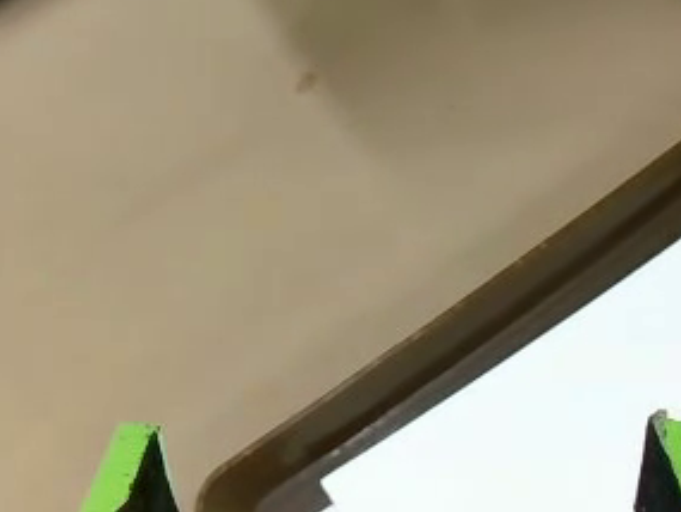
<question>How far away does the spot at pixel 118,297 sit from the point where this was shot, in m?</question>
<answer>Approximately 0.522 m.</answer>
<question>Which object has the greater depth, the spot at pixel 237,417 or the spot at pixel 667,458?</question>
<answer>The spot at pixel 237,417.</answer>
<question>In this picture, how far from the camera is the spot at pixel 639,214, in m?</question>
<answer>Approximately 0.460 m.</answer>
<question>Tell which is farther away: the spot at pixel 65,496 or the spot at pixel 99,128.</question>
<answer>The spot at pixel 99,128.</answer>
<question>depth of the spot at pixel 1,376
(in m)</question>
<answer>Approximately 0.517 m.</answer>
